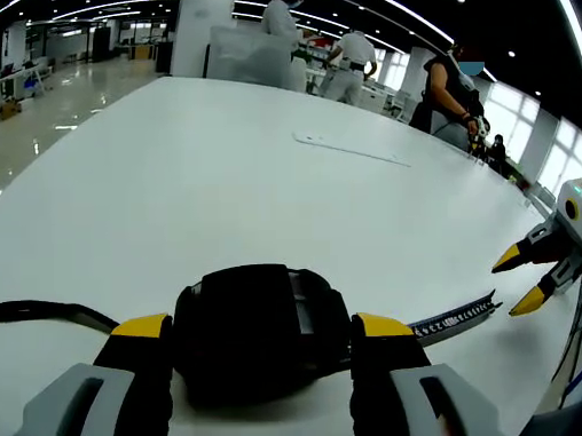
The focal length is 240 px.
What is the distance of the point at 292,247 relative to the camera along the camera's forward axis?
9.18 inches

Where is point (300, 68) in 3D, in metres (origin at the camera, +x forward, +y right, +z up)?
(1.850, 0.108, 1.323)

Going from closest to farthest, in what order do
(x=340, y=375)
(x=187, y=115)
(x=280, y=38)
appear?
(x=340, y=375), (x=187, y=115), (x=280, y=38)

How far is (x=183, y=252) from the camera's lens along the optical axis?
192 millimetres

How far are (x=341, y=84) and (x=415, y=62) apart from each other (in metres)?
4.442

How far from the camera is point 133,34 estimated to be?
11.242 feet

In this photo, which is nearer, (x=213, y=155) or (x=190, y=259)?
(x=190, y=259)

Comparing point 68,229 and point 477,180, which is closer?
point 68,229

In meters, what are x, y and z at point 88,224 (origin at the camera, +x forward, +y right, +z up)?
(0.175, -0.195, -0.009)

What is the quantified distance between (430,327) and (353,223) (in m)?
0.155

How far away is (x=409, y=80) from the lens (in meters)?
4.916

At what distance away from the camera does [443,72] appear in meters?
1.080

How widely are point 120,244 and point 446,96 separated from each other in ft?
5.270

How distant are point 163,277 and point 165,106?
46.9 centimetres

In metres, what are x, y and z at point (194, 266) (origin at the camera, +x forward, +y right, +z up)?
(0.185, -0.079, -0.040)

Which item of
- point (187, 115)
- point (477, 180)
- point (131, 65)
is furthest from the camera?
point (131, 65)

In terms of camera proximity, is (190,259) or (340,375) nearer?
(340,375)

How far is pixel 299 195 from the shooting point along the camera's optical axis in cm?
30.8

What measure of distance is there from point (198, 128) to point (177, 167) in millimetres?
151

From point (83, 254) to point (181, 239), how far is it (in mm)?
96

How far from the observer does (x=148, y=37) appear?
357.8 centimetres

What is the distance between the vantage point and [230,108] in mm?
549

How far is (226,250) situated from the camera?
0.208m
